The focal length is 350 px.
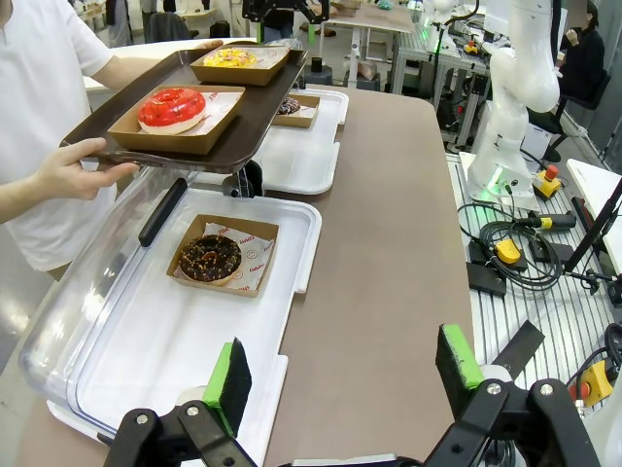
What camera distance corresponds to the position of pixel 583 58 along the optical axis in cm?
156.8

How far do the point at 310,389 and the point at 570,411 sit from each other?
369 millimetres

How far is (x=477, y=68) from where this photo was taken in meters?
1.90

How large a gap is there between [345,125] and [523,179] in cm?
53.4

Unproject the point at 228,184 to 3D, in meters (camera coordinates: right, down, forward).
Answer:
(-0.139, -0.092, 0.586)

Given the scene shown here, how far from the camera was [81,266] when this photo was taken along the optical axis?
32.1 centimetres

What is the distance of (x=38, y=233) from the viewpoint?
1.835 ft

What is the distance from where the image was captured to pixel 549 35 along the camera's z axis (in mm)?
561

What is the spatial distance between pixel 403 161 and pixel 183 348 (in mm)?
583

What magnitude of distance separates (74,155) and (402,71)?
7.356 feet

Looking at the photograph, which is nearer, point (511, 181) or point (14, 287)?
point (511, 181)

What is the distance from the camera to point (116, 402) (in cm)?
37.1

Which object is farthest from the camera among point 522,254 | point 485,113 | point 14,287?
point 485,113

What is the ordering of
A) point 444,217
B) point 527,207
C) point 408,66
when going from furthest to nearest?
point 408,66 → point 527,207 → point 444,217

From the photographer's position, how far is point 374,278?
1.747 ft

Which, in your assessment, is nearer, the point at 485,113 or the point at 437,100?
the point at 485,113

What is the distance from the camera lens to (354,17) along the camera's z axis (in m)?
2.01

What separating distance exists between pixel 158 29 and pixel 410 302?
361.6 centimetres

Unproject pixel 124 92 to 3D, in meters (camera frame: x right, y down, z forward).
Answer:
(-0.309, -0.241, 0.495)

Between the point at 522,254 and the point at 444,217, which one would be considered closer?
the point at 444,217

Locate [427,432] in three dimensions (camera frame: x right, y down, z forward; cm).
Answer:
(14.4, 23.9, 37.2)

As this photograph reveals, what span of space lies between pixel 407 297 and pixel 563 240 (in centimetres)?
62.3

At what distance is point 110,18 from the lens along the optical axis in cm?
290.2
